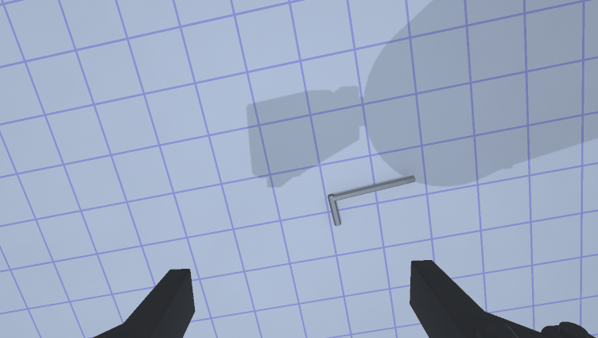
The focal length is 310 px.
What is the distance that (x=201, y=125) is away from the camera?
171 mm

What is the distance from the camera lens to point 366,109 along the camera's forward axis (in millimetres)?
170

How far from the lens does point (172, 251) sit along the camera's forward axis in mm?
190

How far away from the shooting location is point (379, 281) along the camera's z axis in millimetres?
197

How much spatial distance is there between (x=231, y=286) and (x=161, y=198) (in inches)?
2.74

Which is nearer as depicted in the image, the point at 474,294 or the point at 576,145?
the point at 576,145

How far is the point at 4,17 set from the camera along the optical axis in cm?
15.6

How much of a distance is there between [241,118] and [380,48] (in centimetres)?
8.2

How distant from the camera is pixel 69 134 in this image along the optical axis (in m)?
0.171

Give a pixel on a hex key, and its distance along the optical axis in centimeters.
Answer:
(361, 192), 17.8 centimeters

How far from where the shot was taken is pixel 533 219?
0.616ft

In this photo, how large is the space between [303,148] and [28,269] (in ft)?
0.615

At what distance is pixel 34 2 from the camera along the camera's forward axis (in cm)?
15.4

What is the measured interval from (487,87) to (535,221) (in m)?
0.086

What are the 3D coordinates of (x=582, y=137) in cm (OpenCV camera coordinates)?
(15.5, -1.7, 17.6)

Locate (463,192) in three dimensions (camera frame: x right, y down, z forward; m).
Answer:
(0.094, 0.013, 0.183)
